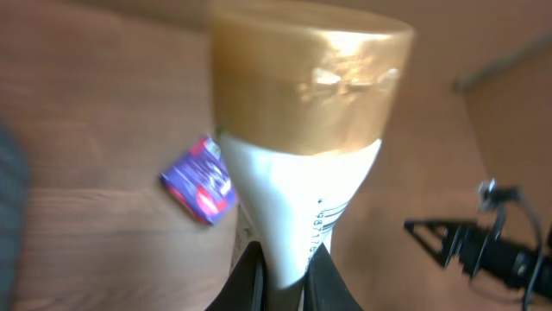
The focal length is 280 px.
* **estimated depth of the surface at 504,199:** 402 millimeters
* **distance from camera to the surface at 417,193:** 786 millimeters
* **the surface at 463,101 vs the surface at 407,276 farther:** the surface at 463,101
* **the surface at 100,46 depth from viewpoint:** 562 millimeters
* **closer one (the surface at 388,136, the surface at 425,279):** the surface at 425,279
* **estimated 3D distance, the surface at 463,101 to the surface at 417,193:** 506 millimeters
